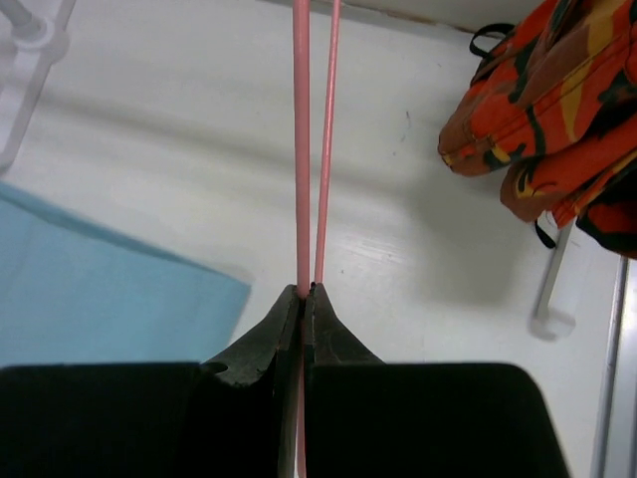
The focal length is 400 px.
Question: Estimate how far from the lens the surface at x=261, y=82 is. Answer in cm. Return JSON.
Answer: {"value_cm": 49.3}

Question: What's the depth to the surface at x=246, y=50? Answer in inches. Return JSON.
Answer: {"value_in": 19.9}

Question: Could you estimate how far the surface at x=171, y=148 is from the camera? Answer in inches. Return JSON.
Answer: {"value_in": 18.6}

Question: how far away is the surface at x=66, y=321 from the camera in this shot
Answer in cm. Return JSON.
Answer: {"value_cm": 42.5}

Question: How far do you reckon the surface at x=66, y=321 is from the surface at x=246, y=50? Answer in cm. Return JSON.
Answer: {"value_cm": 38.9}

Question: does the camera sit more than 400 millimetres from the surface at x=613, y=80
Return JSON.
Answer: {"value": false}

